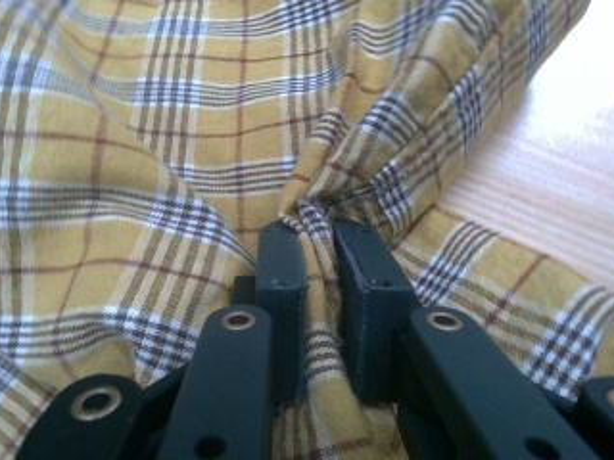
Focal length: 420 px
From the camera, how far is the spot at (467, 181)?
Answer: 13.2 cm
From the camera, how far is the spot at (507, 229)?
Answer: 12.3 cm
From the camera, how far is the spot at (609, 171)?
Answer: 13.3 cm
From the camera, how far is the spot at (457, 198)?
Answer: 12.9 cm
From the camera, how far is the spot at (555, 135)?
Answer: 14.1 cm
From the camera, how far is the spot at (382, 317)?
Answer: 7.6 cm
